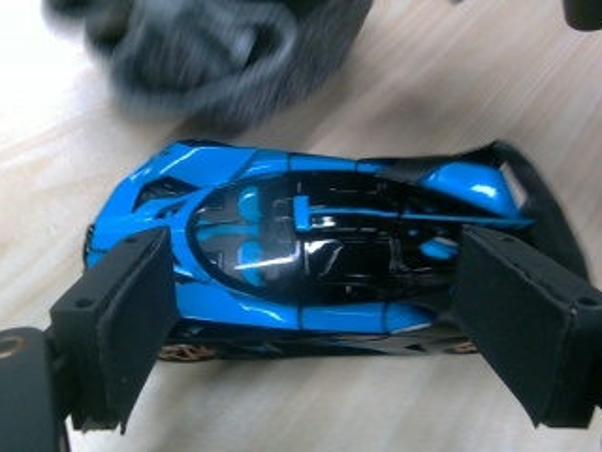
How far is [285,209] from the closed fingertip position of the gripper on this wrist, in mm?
16

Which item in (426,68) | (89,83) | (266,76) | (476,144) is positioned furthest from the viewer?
(426,68)

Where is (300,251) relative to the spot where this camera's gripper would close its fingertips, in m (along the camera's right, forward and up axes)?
(-0.003, 0.002, 0.000)

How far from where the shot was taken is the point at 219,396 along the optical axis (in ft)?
0.391

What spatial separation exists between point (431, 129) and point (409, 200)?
8.4cm

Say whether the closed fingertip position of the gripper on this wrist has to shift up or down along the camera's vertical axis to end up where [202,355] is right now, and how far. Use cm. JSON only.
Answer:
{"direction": "down", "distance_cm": 3.0}

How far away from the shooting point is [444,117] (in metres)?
0.205

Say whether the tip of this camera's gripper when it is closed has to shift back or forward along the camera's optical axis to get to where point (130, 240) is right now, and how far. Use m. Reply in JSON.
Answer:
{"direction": "back", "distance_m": 0.027}

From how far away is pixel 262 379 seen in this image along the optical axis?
0.124m

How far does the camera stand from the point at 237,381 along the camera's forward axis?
0.122 metres

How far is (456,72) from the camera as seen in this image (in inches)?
8.90

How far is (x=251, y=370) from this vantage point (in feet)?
0.410

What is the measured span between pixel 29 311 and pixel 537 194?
16.8cm

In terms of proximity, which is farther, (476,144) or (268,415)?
(476,144)

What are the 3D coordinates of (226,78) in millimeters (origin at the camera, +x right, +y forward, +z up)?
(-25, 135, 49)

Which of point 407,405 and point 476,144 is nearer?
point 407,405

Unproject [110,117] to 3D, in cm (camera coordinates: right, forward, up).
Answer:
(-7.9, 16.3, 4.5)

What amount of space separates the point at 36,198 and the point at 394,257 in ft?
0.403

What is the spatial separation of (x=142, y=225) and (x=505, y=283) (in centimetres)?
9.5

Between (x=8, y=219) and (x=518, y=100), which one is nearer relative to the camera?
(x=8, y=219)

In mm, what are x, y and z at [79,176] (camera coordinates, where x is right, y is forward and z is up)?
(-82, 146, 19)

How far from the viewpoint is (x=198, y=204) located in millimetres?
124

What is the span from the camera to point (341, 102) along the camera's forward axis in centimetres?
19.5

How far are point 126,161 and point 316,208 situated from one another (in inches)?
3.23

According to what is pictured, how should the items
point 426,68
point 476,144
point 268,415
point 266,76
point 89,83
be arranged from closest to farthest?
point 268,415, point 266,76, point 89,83, point 476,144, point 426,68

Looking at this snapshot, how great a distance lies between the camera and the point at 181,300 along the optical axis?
0.355ft

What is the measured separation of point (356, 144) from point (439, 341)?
9.3 centimetres
